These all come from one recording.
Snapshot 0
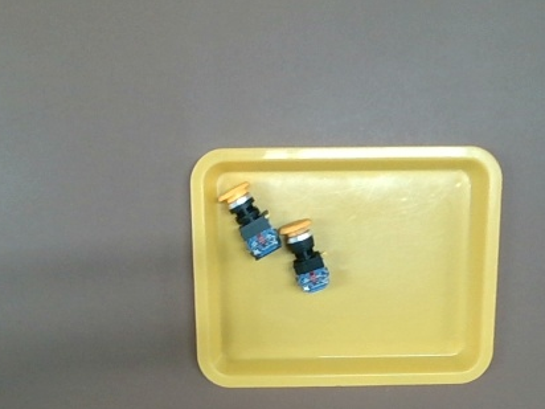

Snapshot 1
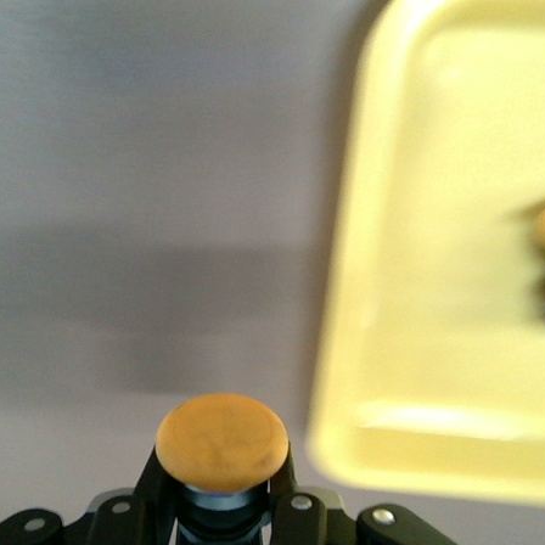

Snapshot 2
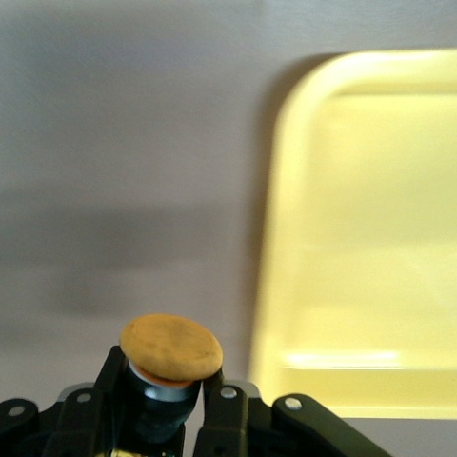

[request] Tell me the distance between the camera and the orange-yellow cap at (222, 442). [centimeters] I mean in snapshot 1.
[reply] 12.9cm.
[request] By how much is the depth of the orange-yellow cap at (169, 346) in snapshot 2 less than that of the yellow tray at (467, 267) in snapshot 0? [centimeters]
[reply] 45.4cm.
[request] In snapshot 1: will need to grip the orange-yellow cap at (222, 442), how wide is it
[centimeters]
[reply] 3.7cm.
